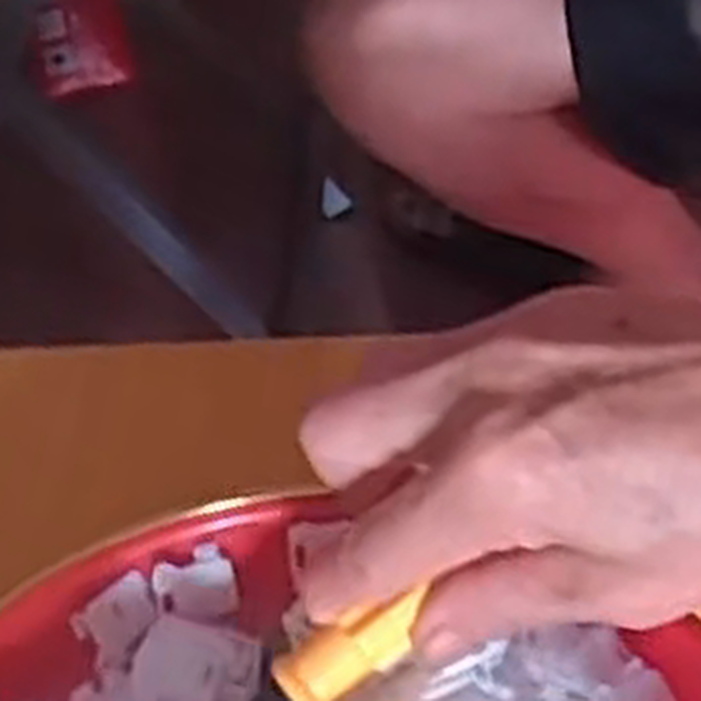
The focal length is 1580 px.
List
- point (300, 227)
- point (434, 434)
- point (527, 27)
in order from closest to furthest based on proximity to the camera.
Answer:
point (434, 434), point (527, 27), point (300, 227)

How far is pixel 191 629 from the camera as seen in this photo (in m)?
0.40

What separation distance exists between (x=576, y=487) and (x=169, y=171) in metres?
1.09

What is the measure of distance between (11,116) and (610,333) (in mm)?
692

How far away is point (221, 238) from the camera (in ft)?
4.41

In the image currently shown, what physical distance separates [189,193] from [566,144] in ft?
1.98

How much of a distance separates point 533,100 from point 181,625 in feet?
1.39

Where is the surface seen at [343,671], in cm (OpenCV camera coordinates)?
(-0.2, 7.2, 35.9)

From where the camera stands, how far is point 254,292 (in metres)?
1.35

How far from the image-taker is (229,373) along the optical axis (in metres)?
0.47

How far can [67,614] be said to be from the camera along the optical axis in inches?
15.50

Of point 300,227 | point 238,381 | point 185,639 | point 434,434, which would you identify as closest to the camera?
point 434,434

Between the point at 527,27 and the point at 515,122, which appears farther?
the point at 515,122

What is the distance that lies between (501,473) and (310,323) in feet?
3.38

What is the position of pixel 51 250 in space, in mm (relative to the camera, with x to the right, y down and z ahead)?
(-240, -81, 1259)

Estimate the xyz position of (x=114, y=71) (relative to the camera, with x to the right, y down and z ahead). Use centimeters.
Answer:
(-20.8, -24.5, 137.5)

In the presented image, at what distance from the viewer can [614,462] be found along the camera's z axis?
0.31 meters

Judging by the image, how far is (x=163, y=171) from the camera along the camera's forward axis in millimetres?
1371

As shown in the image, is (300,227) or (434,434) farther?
(300,227)

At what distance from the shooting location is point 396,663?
0.37m

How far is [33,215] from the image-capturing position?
1229 millimetres
